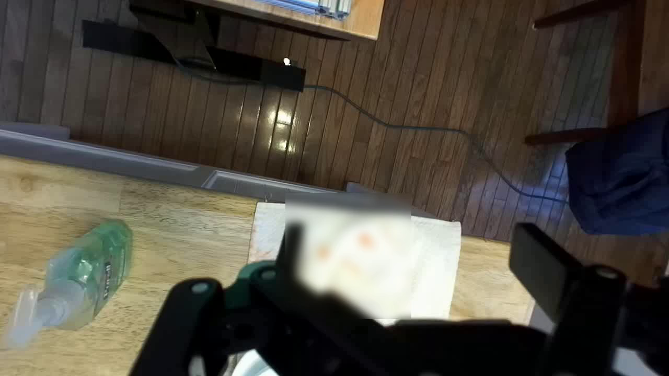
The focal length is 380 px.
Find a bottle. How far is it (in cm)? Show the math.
Position in the image: (89, 267)
Opposite edges: (46, 267), (98, 312)
Size in the image = √((98 − 46)² + (312 − 267)²) = 69 px
Actual size ≈ 5.7 cm
Distance = focal length × actual size / size in the image = 380 × 5.7 / 69 = 31.4 cm
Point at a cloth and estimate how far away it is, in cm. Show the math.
Position in the image: (616, 165)
Opposite edges: (617, 132), (617, 234)
Size in the image = 234 − 132 = 102 px
Actual size ≈ 31.8 cm
Distance = focal length × actual size / size in the image = 380 × 31.8 / 102 = 118.5 cm
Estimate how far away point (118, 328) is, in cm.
43.1
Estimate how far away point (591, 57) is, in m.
1.602
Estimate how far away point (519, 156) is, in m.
1.607
